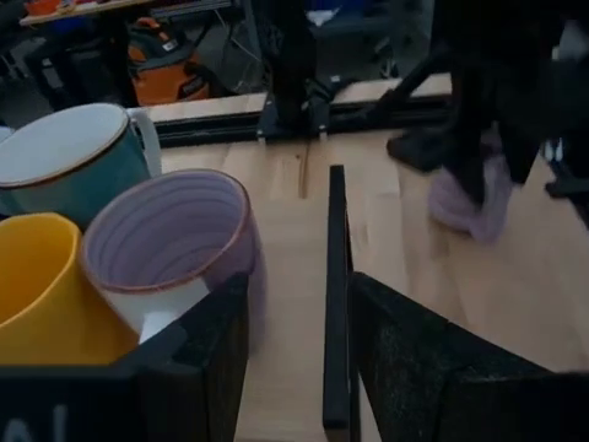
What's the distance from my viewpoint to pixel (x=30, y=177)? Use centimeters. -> 21.1
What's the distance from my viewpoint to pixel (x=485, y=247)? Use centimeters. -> 49.1
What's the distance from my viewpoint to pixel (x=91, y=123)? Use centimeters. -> 25.1
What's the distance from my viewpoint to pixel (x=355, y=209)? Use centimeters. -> 56.1
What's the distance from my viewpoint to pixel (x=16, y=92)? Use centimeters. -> 341.7
